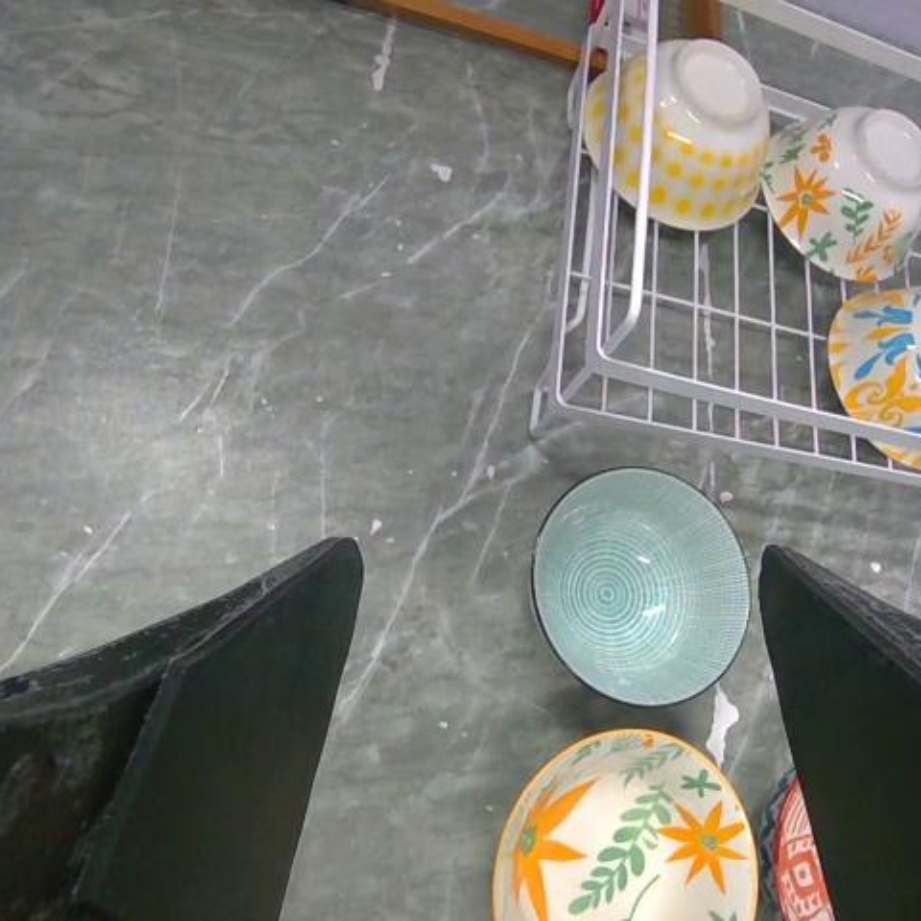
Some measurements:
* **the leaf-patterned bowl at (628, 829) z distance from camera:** 0.362 metres
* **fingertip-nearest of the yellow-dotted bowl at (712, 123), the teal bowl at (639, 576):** the teal bowl
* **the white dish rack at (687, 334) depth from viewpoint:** 0.479 metres
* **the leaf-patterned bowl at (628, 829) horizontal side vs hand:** right
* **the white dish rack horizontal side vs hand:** right
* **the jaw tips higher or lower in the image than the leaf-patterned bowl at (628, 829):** higher
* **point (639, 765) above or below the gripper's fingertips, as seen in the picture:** below
